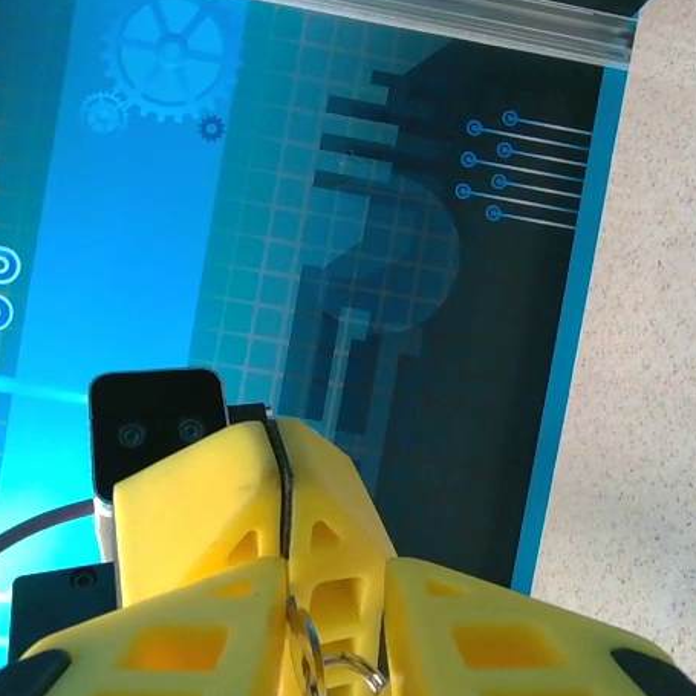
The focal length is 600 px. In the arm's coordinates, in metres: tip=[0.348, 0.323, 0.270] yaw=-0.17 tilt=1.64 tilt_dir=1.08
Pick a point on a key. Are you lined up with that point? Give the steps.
Key: at (314, 660)
Spot straight below the gripper: (335, 586)
Gap right in the picture ≈ -0.016 m
Gap up in the picture ≈ 0.004 m
Picture right, in the arm's axes = (cos(yaw), sin(yaw)) = (cos(-0.17), sin(-0.17)) = (0.986, -0.169)
Picture up, in the arm's axes = (-sin(yaw), cos(yaw)) = (0.169, 0.986)
Move = gap right × picture right + gap up × picture up = -0.016 × (0.986, -0.169) + 0.004 × (0.169, 0.986) = (-0.015, 0.007) m
New position = tip + move = (0.348, 0.323) + (-0.015, 0.007) = (0.333, 0.330) m
Distance to move = √((-0.015)² + 0.007²) = 0.017 m
Lined up (within 0.02 m)? 0.017 < 0.02, so yes
